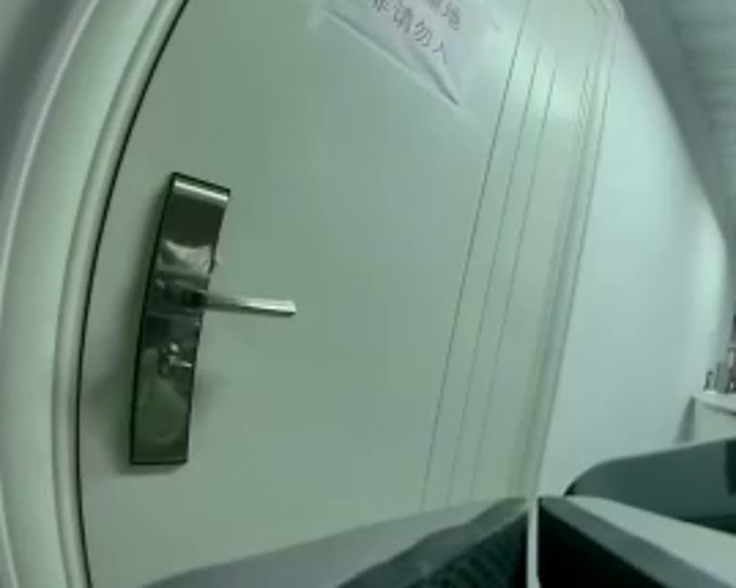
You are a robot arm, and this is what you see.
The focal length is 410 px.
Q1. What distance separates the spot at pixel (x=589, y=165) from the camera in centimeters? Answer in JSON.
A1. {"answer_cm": 95.3}

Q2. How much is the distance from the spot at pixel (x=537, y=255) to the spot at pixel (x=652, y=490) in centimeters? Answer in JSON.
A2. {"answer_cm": 86.8}

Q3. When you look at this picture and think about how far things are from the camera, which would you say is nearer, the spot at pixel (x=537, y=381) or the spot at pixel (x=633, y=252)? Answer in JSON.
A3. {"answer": "spot at pixel (x=537, y=381)"}

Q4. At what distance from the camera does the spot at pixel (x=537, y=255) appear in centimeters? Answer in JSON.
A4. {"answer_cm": 89.9}

